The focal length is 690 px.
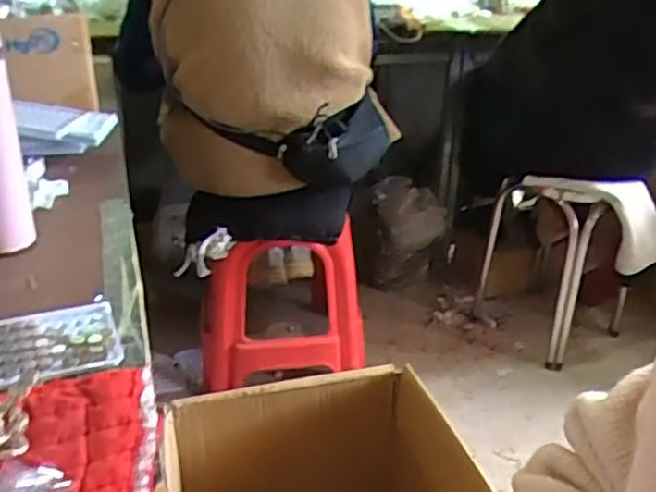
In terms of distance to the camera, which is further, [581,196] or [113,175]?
[581,196]

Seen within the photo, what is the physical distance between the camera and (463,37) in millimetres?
2005

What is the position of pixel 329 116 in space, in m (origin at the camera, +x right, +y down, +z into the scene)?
(0.004, -0.252, 1.355)

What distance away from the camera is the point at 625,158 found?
1.555 metres

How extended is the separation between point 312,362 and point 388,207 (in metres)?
0.662

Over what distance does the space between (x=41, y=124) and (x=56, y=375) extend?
1.669 ft

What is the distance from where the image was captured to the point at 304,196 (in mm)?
1458

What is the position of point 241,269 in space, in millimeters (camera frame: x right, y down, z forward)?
(-182, 50, 1473)

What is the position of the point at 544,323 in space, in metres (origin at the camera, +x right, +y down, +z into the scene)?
(0.592, 0.211, 1.872)

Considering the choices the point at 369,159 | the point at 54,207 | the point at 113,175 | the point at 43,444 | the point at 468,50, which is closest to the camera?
the point at 43,444

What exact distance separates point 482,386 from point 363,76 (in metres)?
0.797

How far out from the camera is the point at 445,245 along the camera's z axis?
2.106 metres

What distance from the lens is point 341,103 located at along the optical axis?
4.575 feet

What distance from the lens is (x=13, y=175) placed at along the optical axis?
72.0 cm

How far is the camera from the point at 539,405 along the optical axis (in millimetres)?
1617

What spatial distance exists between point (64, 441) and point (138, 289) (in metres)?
0.213

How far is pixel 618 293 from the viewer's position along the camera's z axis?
189.1cm

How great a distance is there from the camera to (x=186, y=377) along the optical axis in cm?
167.8

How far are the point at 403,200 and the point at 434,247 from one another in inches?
6.69

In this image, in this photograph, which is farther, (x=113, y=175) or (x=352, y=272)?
(x=352, y=272)

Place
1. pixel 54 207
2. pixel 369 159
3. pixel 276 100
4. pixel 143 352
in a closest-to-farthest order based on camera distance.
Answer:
pixel 143 352 → pixel 54 207 → pixel 276 100 → pixel 369 159
